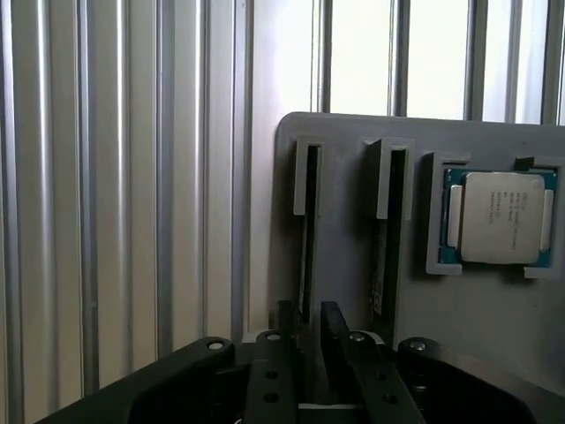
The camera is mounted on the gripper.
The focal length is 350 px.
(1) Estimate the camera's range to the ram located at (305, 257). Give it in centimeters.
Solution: The ram located at (305, 257) sits about 16.6 centimeters away.
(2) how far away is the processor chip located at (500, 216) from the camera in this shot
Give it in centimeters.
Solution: Close to 15.9 centimeters.
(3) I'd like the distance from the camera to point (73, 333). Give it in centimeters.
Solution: I'd say 18.3 centimeters.
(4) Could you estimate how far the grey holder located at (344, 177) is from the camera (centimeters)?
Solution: About 17.2 centimeters from the camera.
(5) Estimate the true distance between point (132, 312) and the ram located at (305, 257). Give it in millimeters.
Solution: Somewhere around 97 millimeters.
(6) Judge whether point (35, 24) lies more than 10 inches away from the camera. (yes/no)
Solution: no
